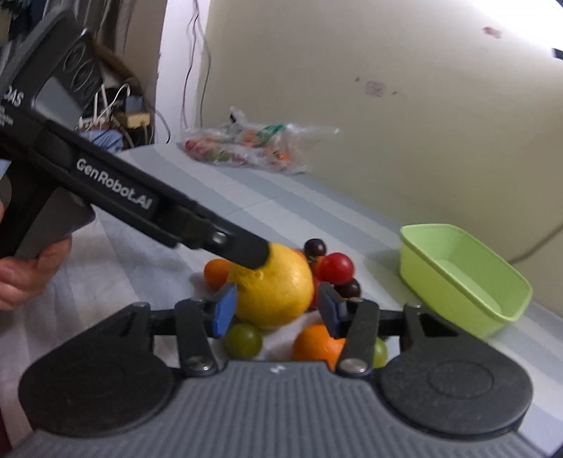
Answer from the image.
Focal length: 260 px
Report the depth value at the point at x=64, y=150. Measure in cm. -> 7 centimetres
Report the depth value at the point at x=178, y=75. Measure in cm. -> 66 centimetres
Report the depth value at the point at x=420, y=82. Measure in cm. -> 34 centimetres
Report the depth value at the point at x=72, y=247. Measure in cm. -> 23 centimetres
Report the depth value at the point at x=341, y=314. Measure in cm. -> 9 centimetres
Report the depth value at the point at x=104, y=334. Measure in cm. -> 6 centimetres
